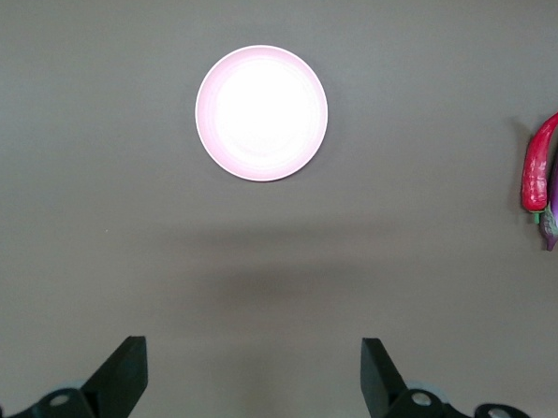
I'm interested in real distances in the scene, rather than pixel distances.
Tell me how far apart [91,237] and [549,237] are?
0.739m

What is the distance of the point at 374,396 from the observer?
0.426 feet

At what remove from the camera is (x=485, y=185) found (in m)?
0.579

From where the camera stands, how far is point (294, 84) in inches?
21.66

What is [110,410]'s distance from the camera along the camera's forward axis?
11.8 centimetres

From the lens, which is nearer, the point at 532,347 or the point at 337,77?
the point at 337,77

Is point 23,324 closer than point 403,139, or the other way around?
point 403,139

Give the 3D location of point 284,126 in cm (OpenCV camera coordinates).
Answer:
(0.8, -12.7, 56.1)

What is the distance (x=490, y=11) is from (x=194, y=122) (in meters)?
0.476

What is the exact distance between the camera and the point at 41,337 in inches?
25.08

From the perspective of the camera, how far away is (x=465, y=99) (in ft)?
1.828

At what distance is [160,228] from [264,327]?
0.802 ft

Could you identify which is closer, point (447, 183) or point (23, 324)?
point (447, 183)

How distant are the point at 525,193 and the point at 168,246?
22.64 inches

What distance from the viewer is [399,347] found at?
0.625 meters

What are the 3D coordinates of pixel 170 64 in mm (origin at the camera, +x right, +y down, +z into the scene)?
(-167, -222, 555)

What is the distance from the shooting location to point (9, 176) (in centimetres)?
58.9

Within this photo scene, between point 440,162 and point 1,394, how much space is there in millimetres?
871

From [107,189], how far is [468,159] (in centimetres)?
58.4

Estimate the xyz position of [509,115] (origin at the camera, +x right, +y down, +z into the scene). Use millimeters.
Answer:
(359, -146, 560)

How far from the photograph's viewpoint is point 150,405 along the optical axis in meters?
0.657

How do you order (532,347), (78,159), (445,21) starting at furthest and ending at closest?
(532,347) > (78,159) > (445,21)

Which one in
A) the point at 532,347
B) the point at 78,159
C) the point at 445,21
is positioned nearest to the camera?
the point at 445,21
